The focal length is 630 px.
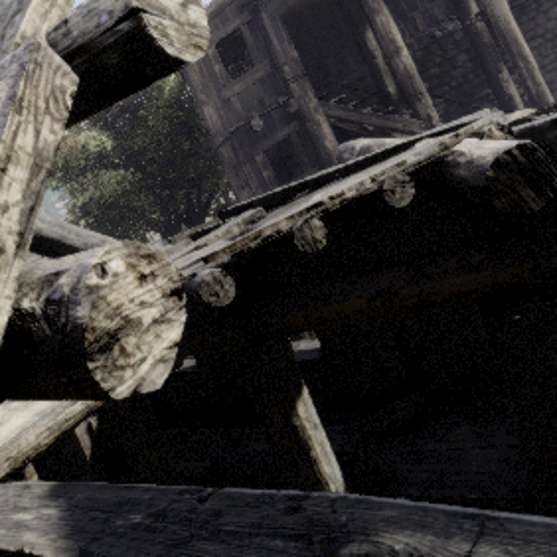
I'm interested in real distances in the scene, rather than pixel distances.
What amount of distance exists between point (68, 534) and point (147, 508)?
0.28m

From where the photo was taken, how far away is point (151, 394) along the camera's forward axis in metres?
11.1

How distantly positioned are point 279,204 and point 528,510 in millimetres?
3652

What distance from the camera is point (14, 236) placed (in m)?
0.87

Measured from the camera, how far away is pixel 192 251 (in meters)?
5.12

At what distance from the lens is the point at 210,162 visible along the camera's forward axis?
24179 millimetres

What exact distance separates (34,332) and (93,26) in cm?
79

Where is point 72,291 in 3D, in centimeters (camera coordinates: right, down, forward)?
(-28, 2, 82)

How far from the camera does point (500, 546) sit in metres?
1.31

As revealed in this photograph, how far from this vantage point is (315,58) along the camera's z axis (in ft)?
58.3

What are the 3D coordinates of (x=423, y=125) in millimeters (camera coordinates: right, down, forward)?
(3157, -3549, 16019)

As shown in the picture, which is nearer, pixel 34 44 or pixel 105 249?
pixel 105 249

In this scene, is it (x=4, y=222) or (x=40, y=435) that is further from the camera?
(x=40, y=435)

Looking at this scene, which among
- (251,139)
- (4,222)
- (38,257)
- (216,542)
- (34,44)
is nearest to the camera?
(4,222)

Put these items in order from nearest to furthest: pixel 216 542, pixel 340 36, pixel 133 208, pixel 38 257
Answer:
1. pixel 216 542
2. pixel 38 257
3. pixel 340 36
4. pixel 133 208

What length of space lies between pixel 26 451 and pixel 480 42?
677 inches

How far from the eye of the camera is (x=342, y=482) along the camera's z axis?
6916 mm

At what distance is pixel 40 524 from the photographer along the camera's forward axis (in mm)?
2020

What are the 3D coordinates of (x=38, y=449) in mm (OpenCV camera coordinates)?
(-1509, 1073, 3695)

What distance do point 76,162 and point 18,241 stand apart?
1915 centimetres

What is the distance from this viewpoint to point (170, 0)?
1.37 metres

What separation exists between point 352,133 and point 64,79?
1763cm

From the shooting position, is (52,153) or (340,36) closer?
(52,153)
